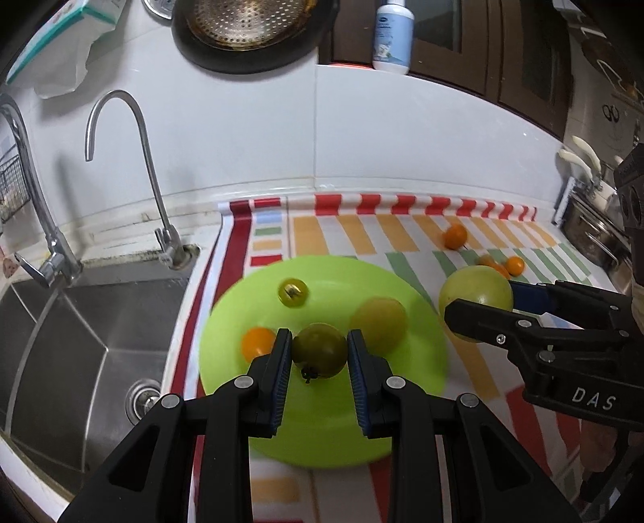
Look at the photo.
Query: please estimate depth for point (x=411, y=357)
[cm]
Result: about 19.9 cm
Query: What's the camera's distance to point (x=211, y=355)? [cm]
Result: about 18.9 cm
Query: In this picture, how far from the camera is point (x=382, y=99)? [cm]
Result: about 30.1 cm
Query: Can you tell if point (x=452, y=372) is more than 8 cm away from the camera?
Result: yes
Query: Which is the far one, point (x=252, y=417) or point (x=399, y=136)?
Result: point (x=399, y=136)
Query: distance camera point (x=315, y=72)
[cm]
Result: about 26.4 cm
